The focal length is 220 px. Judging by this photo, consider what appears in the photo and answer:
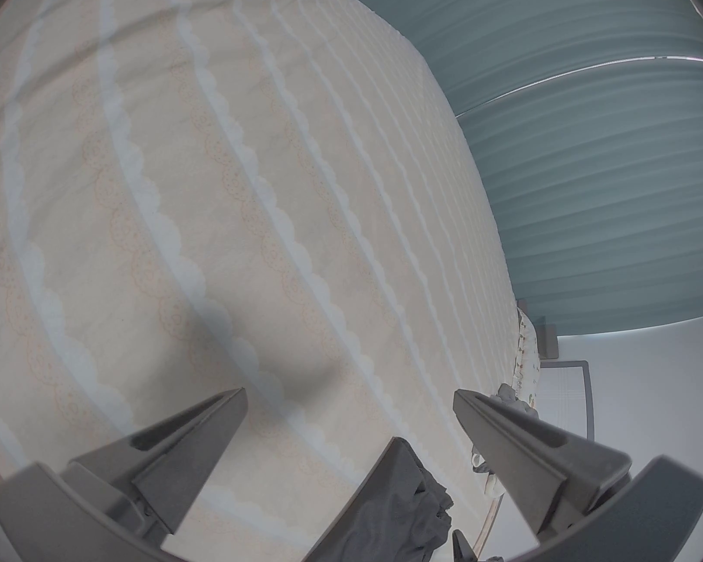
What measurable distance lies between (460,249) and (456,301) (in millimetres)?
128

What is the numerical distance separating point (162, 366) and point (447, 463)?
448 millimetres

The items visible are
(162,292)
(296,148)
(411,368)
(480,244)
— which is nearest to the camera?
(162,292)

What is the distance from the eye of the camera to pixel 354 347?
7.73 inches

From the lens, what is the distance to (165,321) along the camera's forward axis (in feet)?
0.327

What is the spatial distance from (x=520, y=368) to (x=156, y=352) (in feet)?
4.155

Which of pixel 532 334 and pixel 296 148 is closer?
pixel 296 148

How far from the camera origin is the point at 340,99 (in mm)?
237

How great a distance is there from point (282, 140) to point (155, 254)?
138 mm

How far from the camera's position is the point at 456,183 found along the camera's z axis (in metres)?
0.543

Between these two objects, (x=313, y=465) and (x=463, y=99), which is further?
(x=463, y=99)

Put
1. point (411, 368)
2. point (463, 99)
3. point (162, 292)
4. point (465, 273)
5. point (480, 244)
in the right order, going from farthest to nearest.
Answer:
1. point (463, 99)
2. point (480, 244)
3. point (465, 273)
4. point (411, 368)
5. point (162, 292)

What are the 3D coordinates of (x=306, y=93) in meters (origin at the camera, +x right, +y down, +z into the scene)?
(-0.048, -0.202, 0.198)

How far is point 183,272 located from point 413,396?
268 mm

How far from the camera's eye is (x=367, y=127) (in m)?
0.270

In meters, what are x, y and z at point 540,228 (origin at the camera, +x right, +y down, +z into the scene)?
(1.179, -0.332, 1.141)

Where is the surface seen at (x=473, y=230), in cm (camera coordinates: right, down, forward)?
(34.3, -14.3, 58.2)

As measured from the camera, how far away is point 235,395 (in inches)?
3.29

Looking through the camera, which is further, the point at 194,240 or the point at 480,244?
the point at 480,244

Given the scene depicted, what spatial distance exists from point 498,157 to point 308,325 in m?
1.511

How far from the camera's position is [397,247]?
0.880ft

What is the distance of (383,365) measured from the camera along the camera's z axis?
0.723 ft

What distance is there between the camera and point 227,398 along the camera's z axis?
7.8cm
